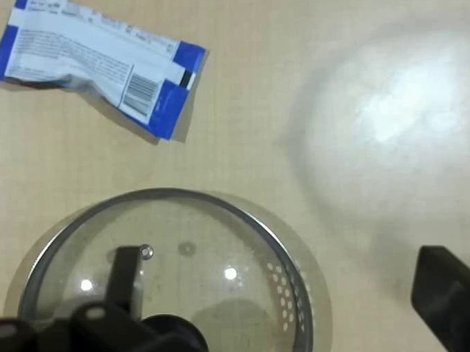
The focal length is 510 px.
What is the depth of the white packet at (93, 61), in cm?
35.9
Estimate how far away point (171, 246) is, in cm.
37.9
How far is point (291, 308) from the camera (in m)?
0.383
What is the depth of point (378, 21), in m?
0.373
